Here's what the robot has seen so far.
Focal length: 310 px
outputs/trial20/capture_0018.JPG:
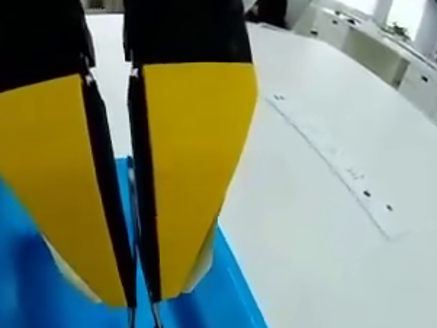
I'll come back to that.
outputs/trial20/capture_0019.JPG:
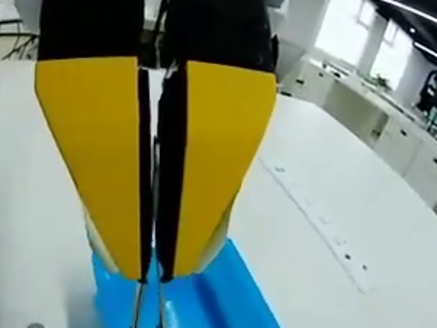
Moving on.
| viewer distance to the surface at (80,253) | 0.256 meters |
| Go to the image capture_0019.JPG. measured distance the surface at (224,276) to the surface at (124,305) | 0.091 meters |
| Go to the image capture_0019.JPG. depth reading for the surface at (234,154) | 0.066 meters |
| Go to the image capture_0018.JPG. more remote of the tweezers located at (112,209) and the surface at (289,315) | the surface at (289,315) |
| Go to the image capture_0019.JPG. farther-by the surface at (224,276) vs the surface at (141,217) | 0.197 meters |
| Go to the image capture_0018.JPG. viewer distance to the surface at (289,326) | 0.179 meters |
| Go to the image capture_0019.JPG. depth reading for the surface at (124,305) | 0.221 meters |
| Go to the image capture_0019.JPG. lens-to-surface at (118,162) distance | 0.058 meters |
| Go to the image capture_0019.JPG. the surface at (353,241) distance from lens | 0.441 meters |
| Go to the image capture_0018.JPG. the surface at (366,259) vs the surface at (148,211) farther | the surface at (366,259) |
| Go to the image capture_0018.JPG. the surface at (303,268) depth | 0.222 meters |
